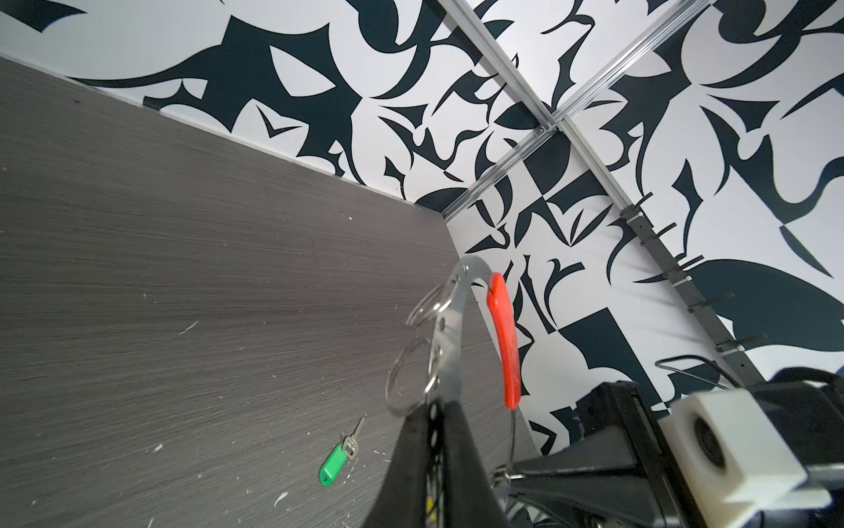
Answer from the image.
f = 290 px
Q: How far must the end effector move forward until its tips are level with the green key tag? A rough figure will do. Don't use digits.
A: seventeen centimetres
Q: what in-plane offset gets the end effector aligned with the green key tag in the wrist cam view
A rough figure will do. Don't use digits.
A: left by thirteen centimetres, then down by thirty-two centimetres
